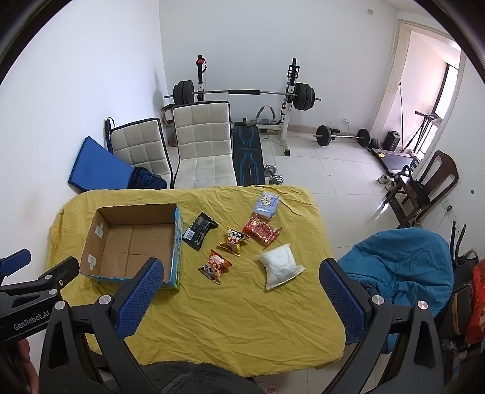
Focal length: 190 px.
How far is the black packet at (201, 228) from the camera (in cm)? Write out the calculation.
True size ≈ 11.7 cm
Endpoints: (189, 244), (210, 217)
Size in pixels = √((210 − 189)² + (244 − 217)²) = 34 px
Distance = focal length × true size ÷ size in pixels = 190 × 11.7 ÷ 34 = 65.4 cm
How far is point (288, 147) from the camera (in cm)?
217.3
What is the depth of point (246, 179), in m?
1.635
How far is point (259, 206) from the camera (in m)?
0.652
